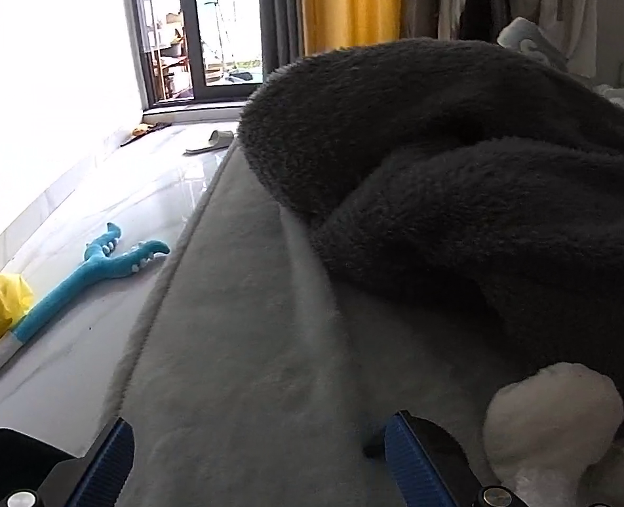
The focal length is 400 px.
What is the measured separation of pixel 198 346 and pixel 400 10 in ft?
6.009

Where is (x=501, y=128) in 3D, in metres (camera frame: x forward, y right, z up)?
(0.203, 0.108, 0.073)

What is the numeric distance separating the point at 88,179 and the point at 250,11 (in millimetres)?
1226

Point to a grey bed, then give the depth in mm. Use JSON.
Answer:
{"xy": [261, 457], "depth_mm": 155}

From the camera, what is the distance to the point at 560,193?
0.162 m

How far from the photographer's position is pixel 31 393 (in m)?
0.652

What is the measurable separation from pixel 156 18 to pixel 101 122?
77.4 centimetres

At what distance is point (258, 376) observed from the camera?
0.635 feet

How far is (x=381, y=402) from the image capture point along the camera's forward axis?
0.186m

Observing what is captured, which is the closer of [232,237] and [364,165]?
[364,165]

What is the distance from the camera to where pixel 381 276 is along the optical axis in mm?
223

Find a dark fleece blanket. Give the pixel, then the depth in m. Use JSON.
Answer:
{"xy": [522, 209], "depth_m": 0.158}

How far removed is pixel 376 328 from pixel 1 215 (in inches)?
50.85

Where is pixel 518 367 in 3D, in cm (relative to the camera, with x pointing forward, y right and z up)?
(21.1, 12.5, -6.2)

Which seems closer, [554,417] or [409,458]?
[409,458]

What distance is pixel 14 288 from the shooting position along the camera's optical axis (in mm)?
767

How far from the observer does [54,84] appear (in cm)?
123.5

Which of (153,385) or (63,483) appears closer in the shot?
(63,483)

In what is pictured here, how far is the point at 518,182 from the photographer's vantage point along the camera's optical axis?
0.535ft
